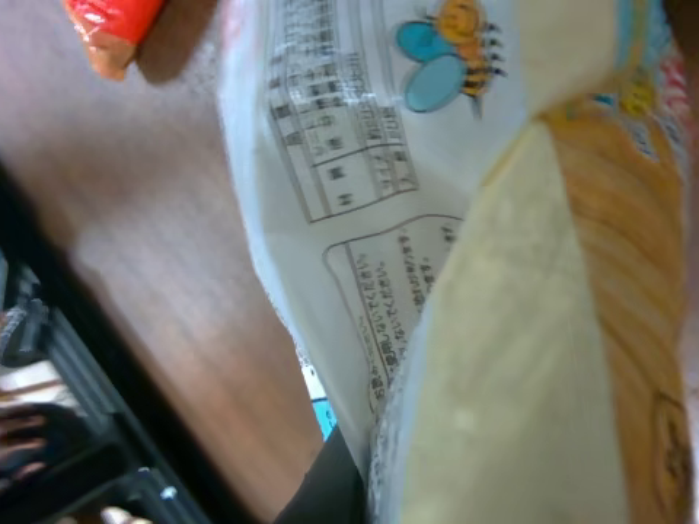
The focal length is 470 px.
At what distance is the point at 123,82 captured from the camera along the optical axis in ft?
0.82

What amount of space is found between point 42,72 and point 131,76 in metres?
0.09

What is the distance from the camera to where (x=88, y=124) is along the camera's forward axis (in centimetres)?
28.0

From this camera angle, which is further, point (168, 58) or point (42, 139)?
point (42, 139)

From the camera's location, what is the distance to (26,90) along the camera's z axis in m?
0.31

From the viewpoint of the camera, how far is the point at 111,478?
30.0cm

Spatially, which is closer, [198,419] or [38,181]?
[198,419]

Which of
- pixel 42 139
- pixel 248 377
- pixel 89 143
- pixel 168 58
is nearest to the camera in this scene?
pixel 168 58

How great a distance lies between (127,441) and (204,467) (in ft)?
0.18

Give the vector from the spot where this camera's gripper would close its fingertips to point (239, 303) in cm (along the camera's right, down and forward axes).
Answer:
(-6.0, -1.4, 14.6)

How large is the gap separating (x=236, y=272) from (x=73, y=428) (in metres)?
0.21

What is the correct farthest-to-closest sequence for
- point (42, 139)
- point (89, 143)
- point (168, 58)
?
point (42, 139) > point (89, 143) > point (168, 58)

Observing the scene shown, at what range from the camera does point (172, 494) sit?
0.967 feet

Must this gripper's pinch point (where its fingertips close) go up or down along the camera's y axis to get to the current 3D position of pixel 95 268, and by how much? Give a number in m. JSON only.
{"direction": "up", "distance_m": 0.030}

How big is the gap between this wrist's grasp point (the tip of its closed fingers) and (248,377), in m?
0.17

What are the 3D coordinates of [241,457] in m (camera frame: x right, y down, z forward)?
(-0.062, 0.112, 0.274)

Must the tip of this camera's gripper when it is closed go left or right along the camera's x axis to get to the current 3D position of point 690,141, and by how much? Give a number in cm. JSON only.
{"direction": "right", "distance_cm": 8.4}

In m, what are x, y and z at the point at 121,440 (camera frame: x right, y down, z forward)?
(-0.145, 0.114, 0.309)

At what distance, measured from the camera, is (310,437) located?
23.5 centimetres

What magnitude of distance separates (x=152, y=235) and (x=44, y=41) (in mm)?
135

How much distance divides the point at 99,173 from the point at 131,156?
37 millimetres

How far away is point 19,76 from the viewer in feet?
1.02

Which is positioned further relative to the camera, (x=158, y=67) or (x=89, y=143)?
(x=89, y=143)

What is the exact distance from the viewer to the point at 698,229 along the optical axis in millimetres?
122

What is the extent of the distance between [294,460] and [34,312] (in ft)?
0.72

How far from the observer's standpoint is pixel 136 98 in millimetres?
248

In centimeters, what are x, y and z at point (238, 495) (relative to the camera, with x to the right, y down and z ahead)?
(-6.6, 14.0, 28.6)
